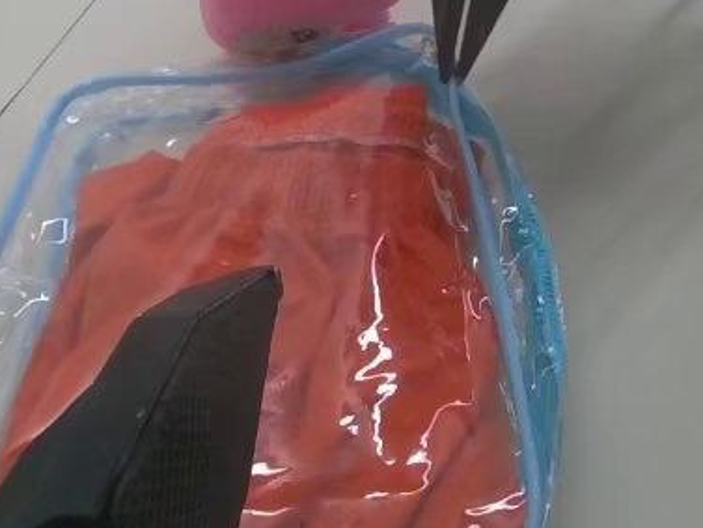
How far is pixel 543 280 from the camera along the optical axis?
0.812 ft

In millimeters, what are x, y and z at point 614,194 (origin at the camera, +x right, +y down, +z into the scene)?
(107, -28, 288)

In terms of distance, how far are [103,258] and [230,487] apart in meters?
0.202

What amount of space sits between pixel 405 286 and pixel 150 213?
10.0 cm

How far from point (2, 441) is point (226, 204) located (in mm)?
104

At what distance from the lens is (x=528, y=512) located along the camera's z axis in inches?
7.87

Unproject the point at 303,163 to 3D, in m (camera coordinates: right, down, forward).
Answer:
(-0.018, -0.039, 0.284)

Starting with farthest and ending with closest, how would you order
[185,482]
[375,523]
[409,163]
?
[409,163]
[375,523]
[185,482]

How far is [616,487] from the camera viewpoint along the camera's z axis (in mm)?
215

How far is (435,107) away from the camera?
0.972 feet

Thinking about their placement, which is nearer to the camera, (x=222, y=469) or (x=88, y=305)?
(x=222, y=469)

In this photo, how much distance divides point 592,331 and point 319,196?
10.9 cm

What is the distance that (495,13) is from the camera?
26.3cm

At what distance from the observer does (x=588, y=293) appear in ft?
0.853

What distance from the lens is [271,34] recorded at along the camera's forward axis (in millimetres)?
338

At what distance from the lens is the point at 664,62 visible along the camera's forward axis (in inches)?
13.08

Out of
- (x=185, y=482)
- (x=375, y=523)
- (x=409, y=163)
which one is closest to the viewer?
(x=185, y=482)

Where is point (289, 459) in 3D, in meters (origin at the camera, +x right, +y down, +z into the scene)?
(-0.017, 0.055, 0.214)

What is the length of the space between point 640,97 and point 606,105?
0.017 metres

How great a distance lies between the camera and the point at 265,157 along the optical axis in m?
0.288

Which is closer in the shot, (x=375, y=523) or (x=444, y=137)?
(x=375, y=523)

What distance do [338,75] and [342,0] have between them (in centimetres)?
3.6

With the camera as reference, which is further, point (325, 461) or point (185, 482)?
point (325, 461)
